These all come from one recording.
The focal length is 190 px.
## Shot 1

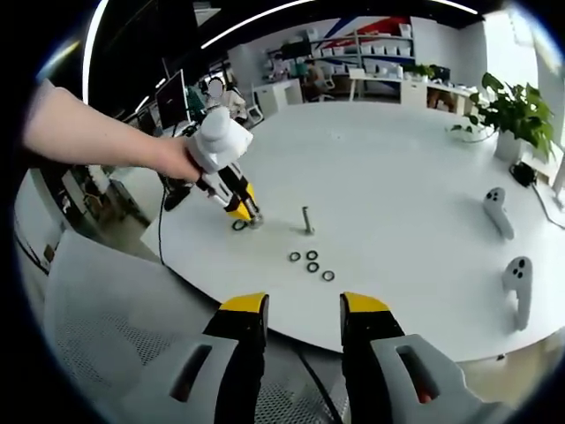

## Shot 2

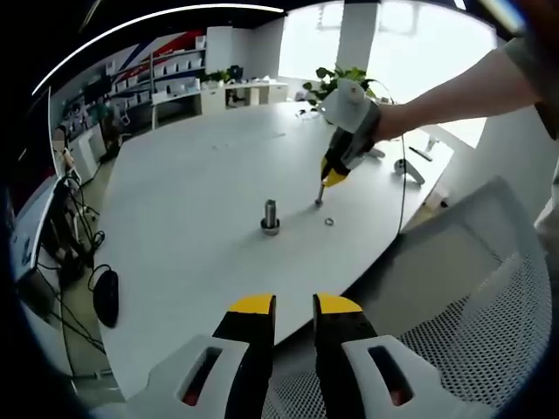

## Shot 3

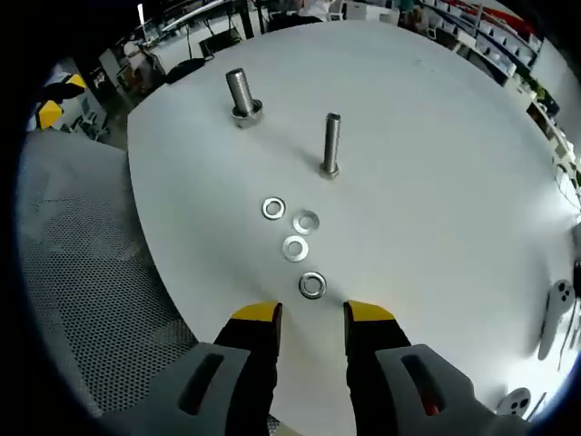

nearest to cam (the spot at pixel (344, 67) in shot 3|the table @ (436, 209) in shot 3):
table @ (436, 209) in shot 3
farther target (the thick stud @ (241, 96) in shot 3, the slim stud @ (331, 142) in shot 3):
thick stud
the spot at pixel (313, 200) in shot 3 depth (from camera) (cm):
15.2
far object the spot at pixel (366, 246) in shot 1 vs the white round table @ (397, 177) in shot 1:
white round table @ (397, 177) in shot 1
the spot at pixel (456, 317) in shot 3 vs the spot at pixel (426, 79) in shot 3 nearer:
spot at pixel (456, 317) in shot 3
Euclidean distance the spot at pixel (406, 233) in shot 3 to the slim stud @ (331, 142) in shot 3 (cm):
9.1
